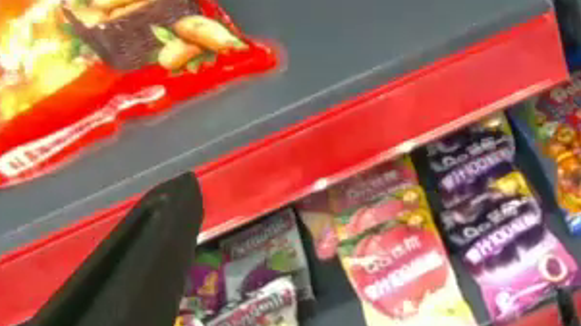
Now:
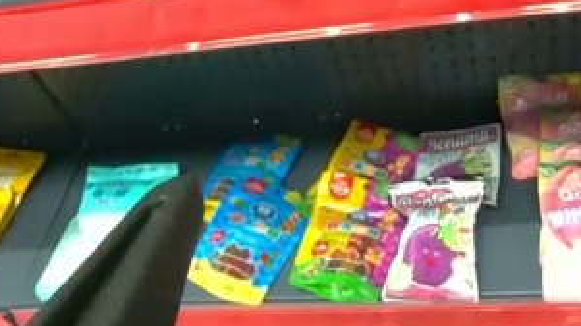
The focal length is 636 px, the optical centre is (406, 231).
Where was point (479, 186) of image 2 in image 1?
[290, 285]
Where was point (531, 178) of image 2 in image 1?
[336, 258]
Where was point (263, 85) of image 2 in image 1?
hidden
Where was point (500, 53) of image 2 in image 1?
hidden
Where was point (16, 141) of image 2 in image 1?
out of view
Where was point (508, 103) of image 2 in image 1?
hidden
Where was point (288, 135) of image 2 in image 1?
hidden
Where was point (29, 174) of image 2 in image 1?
out of view
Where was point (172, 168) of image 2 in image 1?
out of view
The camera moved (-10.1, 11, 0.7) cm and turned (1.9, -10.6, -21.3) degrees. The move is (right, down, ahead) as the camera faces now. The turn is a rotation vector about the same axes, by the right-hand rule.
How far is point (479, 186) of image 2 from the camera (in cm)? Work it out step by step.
In image 1: (290, 285)
Lens distortion: small
Without the rotation = (290, 285) rotated by (-1.9, 10.6, 21.3) degrees = (391, 281)
Shift in y = 281 − 186 = 95 px
Pixels from centre = 281 − 231 = 50 px
Depth = (focal length × move down − pixels from centre × move ahead) / shift = (636 × 11 − 50 × 0.7) / 95 = (6996 − 35) / 95 = 6961 / 95 = 73.3 cm
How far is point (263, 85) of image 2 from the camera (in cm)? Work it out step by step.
In image 1: hidden, so can't triangulate
Depth by eye ≈ 82.6 cm
